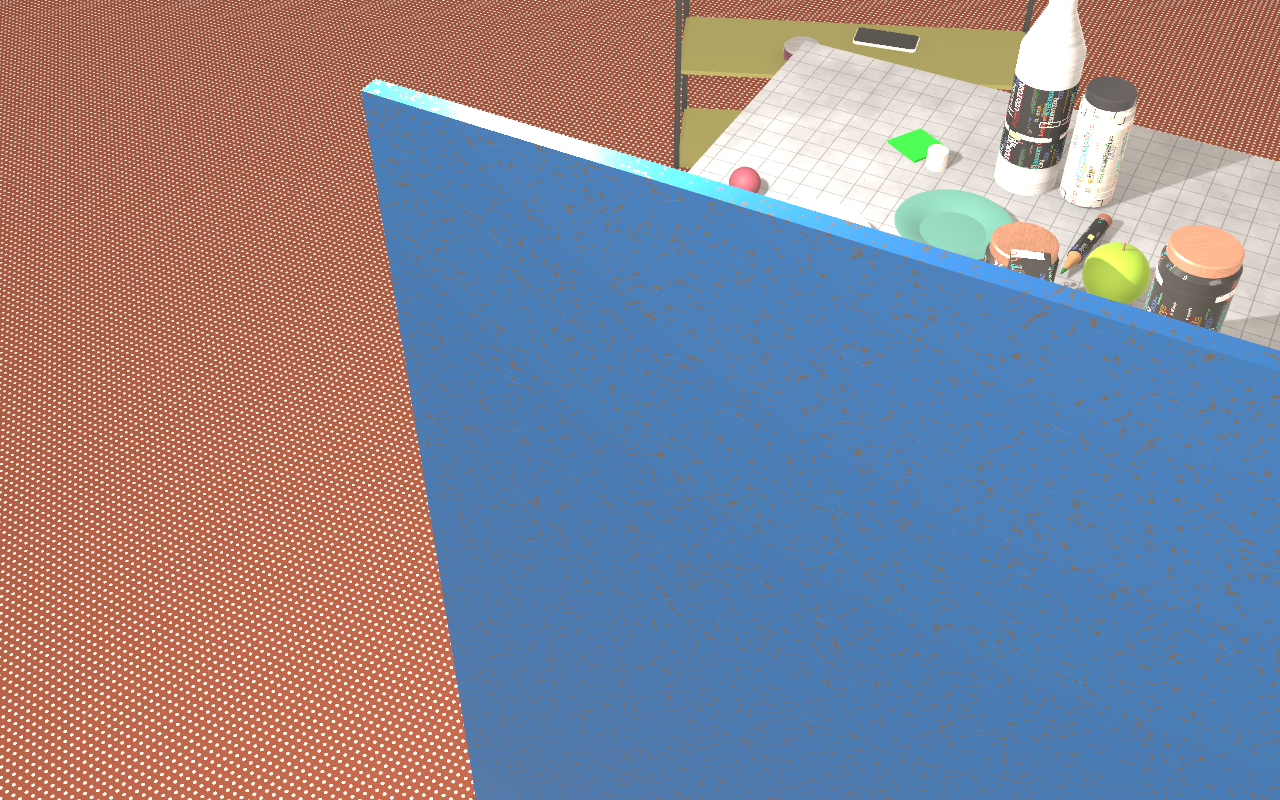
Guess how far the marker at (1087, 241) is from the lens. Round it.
Close to 1.7 m.
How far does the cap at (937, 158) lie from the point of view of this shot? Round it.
About 1.8 m.
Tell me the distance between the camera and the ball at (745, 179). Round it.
Roughly 1.7 m.
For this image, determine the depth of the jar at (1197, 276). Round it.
I'd say 1.4 m.
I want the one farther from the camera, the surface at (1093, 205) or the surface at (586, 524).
That would be the surface at (1093, 205).
